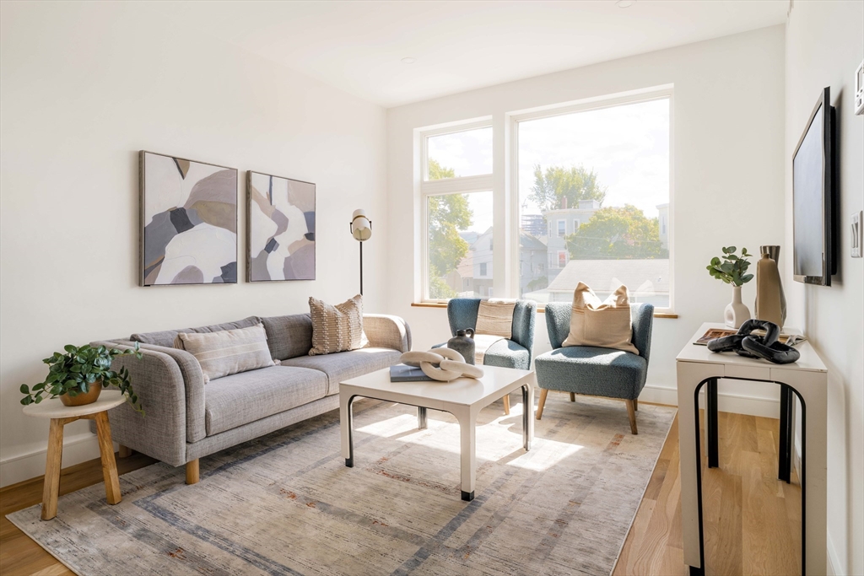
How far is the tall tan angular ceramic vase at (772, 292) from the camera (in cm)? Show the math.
Edges: (770, 245), (770, 321)
Real size ≈ 37.0 cm
Size in the image = 321 - 245 = 76 px
Focal length ≈ 500 px
Depth = focal length * real size / size in the image = 500 * 37.0 / 76 = 243.4 cm
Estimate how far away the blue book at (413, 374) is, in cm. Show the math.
Edges: (390, 380), (432, 378)
Real size ≈ 22.9 cm
Size in the image = sqrt((432 - 390)^2 + (380 - 378)^2) = 42 px
Depth = focal length * real size / size in the image = 500 * 22.9 / 42 = 272.6 cm
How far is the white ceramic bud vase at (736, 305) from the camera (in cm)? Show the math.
Edges: (737, 286), (737, 329)
Real size ≈ 24.3 cm
Size in the image = 329 - 286 = 43 px
Depth = focal length * real size / size in the image = 500 * 24.3 / 43 = 282.6 cm
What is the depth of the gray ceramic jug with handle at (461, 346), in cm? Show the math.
Edges: (470, 327), (470, 364)
Real size ≈ 22.4 cm
Size in the image = 364 - 327 = 37 px
Depth = focal length * real size / size in the image = 500 * 22.4 / 37 = 302.7 cm
